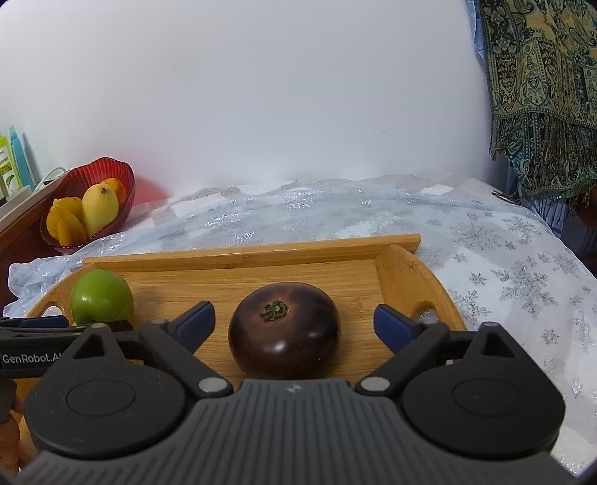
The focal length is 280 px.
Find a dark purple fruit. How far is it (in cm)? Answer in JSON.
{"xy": [284, 329], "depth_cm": 14.1}
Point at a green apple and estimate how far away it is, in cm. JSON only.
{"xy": [100, 297], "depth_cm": 17.2}
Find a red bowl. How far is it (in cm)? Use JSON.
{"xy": [79, 179], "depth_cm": 45.9}
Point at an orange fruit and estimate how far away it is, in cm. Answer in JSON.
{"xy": [115, 184], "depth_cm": 41.3}
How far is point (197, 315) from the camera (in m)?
0.12
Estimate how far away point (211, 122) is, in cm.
48.8
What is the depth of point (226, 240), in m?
0.33
